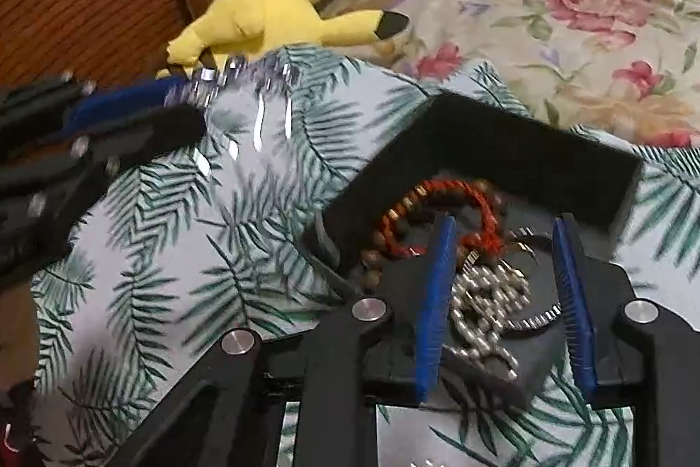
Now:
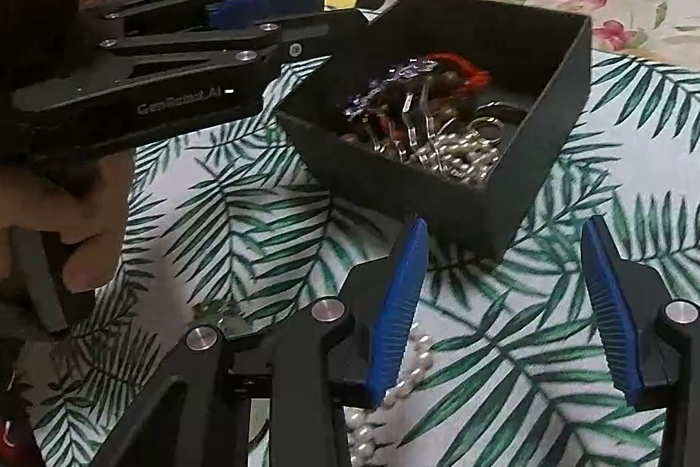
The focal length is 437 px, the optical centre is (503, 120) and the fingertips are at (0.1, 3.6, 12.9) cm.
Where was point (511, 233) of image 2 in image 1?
[540, 380]
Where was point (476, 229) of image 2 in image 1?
[504, 378]
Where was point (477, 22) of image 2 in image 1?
[510, 137]
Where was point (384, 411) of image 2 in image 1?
out of view
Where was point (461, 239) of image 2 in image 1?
[489, 384]
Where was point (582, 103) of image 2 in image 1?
[621, 233]
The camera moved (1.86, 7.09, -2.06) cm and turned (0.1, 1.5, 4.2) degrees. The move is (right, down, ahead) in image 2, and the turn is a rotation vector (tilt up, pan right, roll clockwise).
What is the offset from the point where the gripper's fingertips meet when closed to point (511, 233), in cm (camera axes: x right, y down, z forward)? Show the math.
Same point in image 1: (540, 380)
Lens distortion: too large to triangulate
Estimated depth ≈ 19.4 cm
Right of the camera = (x - centre x) × depth / focal length = (511 - 503) × 19.4 / 437 = 0.4 cm
Down from the camera = (y - centre y) × depth / focal length = (233 - 120) × 19.4 / 437 = 5.0 cm
From the fingertips = (right, down, depth) - fingertips = (0.4, 5.0, 19.4) - (0.1, 3.6, 12.9) = (0.3, 1.4, 6.5) cm
Is that point where the fingertips would close? no
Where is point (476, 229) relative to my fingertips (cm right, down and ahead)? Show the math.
Same point in image 1: (504, 378)
Lens distortion: too large to triangulate
Estimated depth ≈ 17.6 cm
Right of the camera = (x - centre x) × depth / focal length = (476 - 503) × 17.6 / 437 = -1.1 cm
Down from the camera = (y - centre y) × depth / focal length = (229 - 120) × 17.6 / 437 = 4.4 cm
From the fingertips = (right, down, depth) - fingertips = (-1.1, 4.4, 17.6) - (0.1, 3.6, 12.9) = (-1.2, 0.8, 4.7) cm
Is that point where the fingertips would close? no
